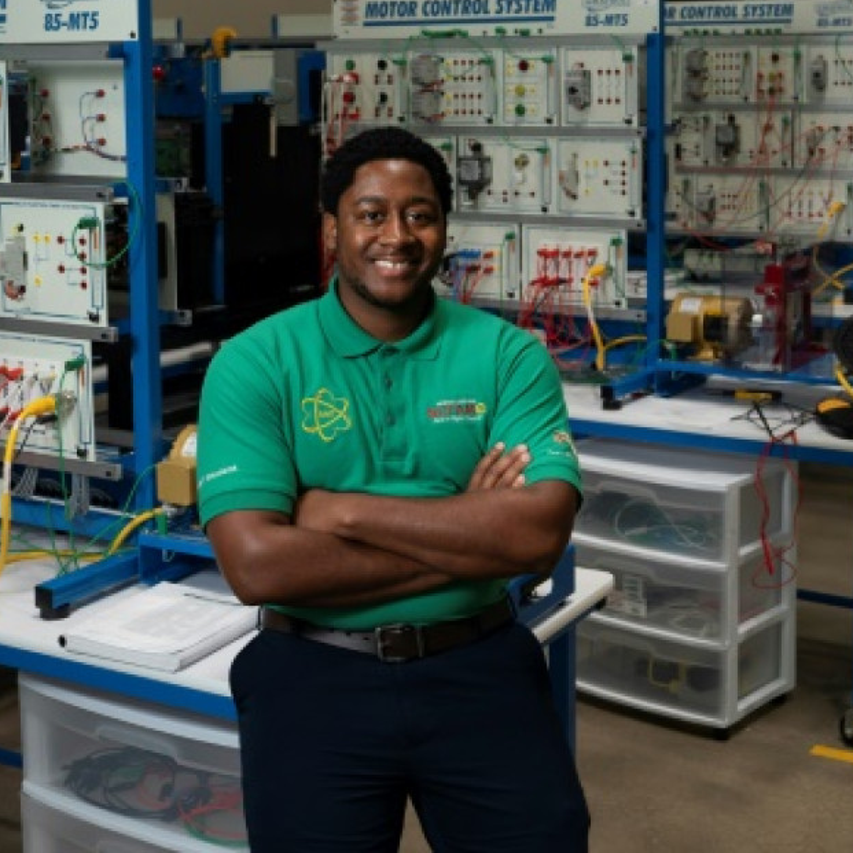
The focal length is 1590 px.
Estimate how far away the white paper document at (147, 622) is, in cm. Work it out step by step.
Opposite edges: (74, 616), (241, 636)
True size: about 31.6 cm
Size in the image = sqrt((241 - 74)^2 + (636 - 616)^2) = 168 px
Distance from the camera = focal length * true size / size in the image = 1590 * 31.6 / 168 = 299.1 cm
